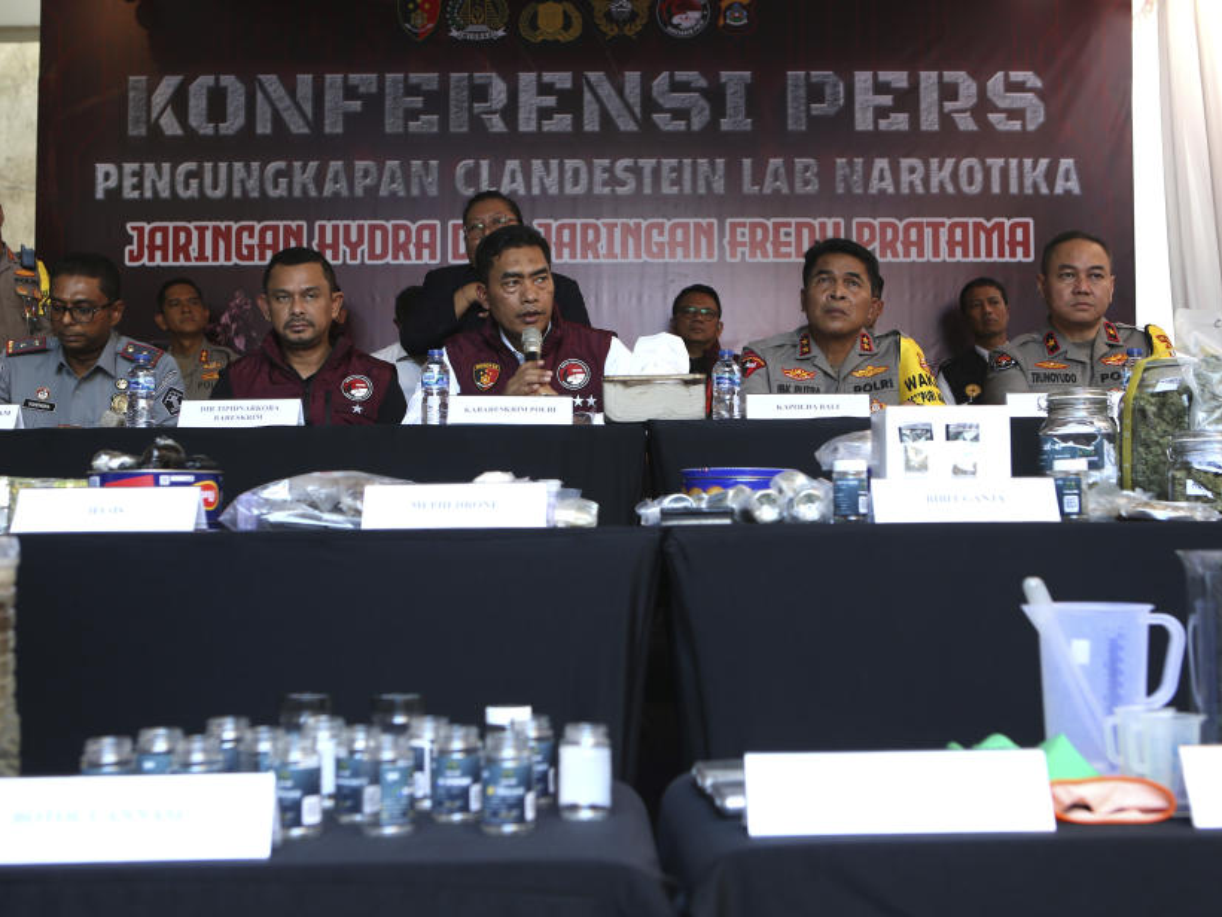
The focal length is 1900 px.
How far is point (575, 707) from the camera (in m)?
2.35
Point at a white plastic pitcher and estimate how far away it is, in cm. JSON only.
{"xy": [1099, 666], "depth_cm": 197.9}
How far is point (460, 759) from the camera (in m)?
1.88
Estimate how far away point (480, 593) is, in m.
2.36
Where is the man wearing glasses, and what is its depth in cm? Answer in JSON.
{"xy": [78, 358], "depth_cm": 454.2}
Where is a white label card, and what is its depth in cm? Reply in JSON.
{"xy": [115, 820], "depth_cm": 178.3}
